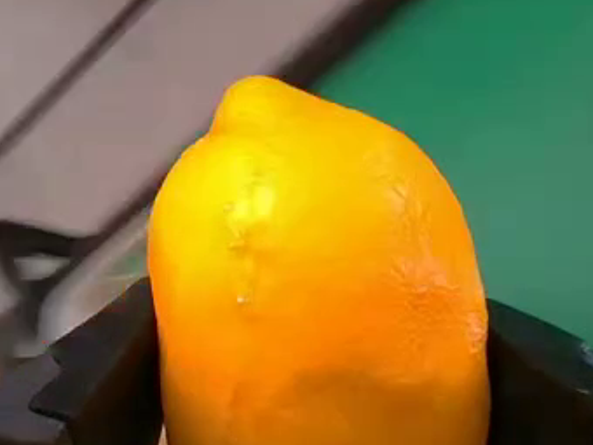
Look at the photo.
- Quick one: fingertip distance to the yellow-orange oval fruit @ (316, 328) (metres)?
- approx 0.038 m
